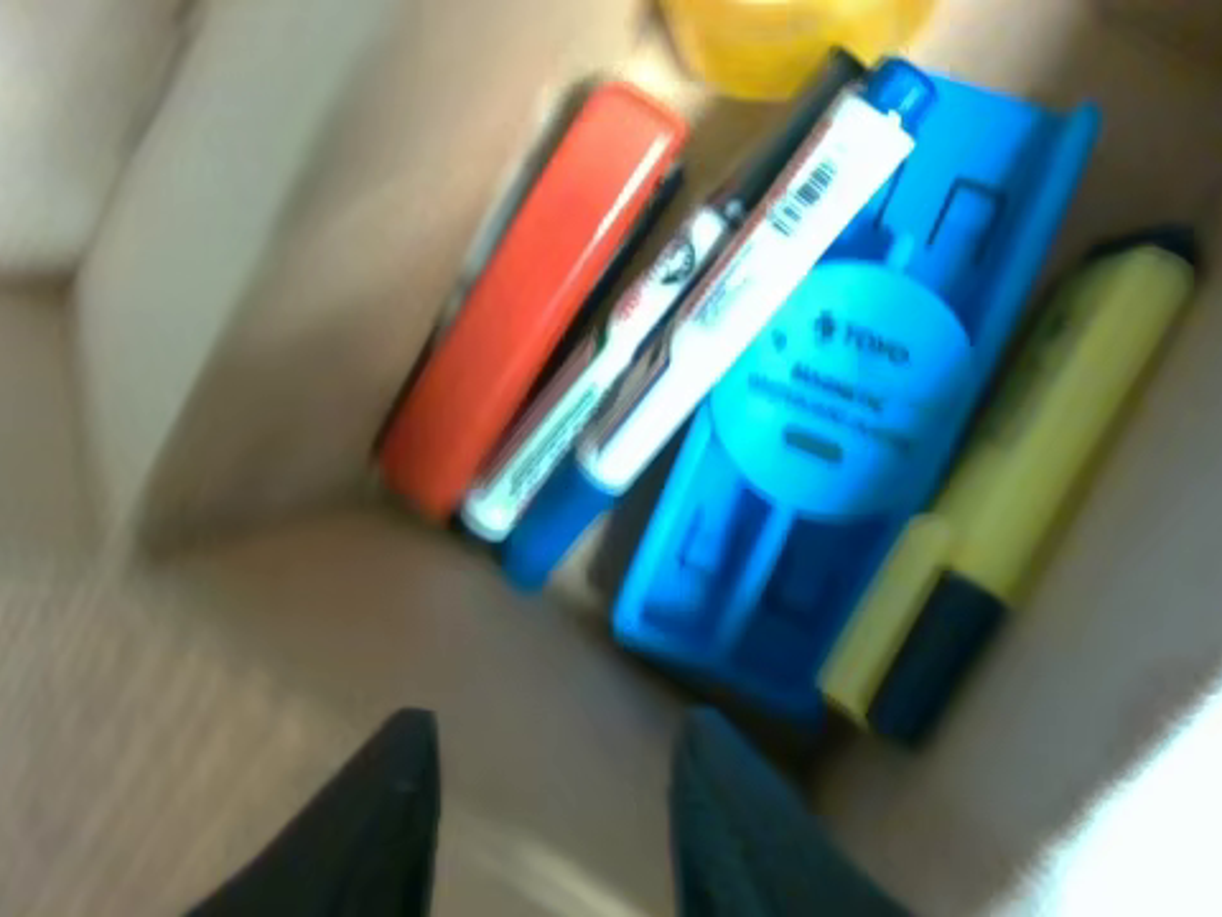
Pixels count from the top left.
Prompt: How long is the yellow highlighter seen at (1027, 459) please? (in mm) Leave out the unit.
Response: 111

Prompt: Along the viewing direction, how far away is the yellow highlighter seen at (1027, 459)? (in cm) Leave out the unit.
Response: 15.8

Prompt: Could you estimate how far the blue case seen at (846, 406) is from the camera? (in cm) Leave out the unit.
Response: 17.4

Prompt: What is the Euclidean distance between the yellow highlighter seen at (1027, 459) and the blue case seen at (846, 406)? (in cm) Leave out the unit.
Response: 3.5

